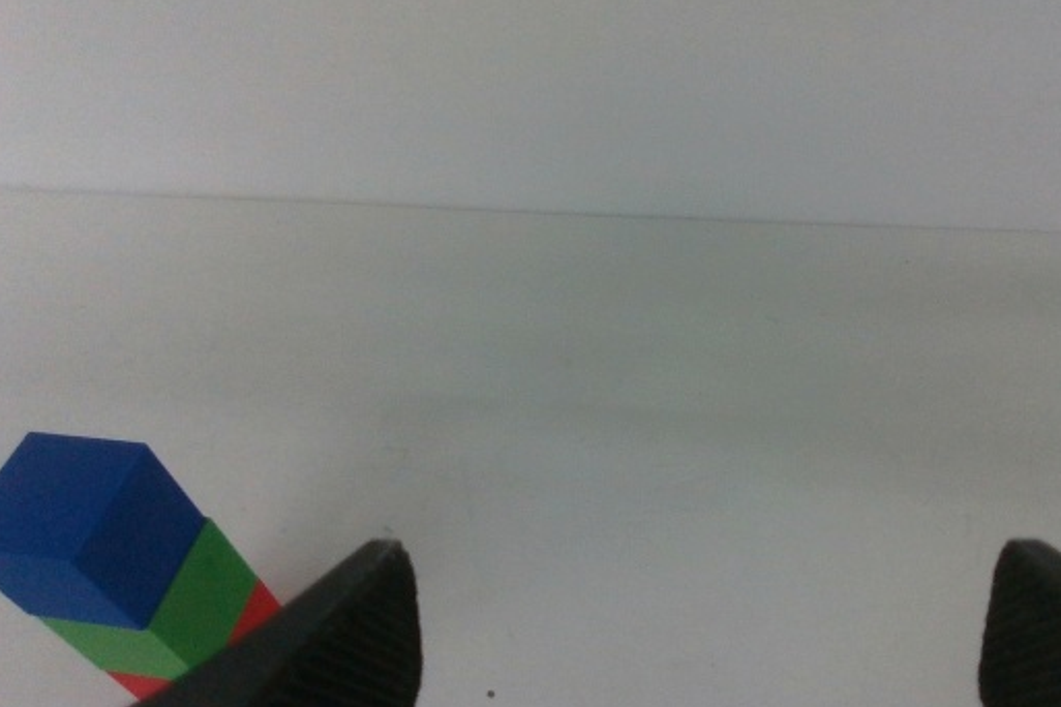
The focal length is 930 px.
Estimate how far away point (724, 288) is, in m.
0.611
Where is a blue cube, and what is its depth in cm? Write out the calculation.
Pixel: (83, 524)
Endpoints: (82, 621), (104, 441)
Apparent size = sqrt((104 - 82)^2 + (621 - 441)^2) = 181 px
Actual size ≈ 6.8 cm
Depth = focal length * actual size / apparent size = 930 * 6.8 / 181 = 34.9 cm
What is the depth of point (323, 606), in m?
0.095
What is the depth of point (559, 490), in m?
0.510
